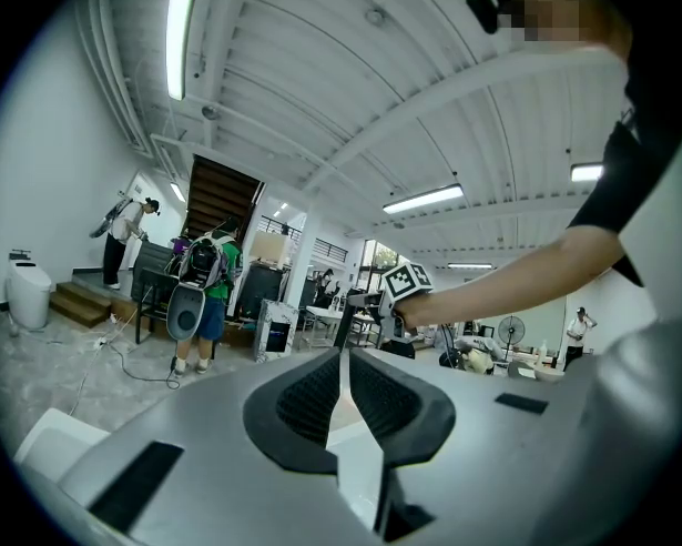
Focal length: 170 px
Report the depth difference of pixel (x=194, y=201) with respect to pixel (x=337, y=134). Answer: 0.93 metres.
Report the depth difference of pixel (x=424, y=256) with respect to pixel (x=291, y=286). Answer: 1.79 metres.
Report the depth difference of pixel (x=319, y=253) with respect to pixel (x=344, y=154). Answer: 3.40 metres.
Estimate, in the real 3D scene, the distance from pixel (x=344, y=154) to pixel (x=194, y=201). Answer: 3.14 metres.
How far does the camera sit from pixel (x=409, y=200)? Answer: 2.07 metres.
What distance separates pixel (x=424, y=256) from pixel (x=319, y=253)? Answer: 3.12 metres.
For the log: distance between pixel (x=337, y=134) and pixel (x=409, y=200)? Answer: 1.26 metres.
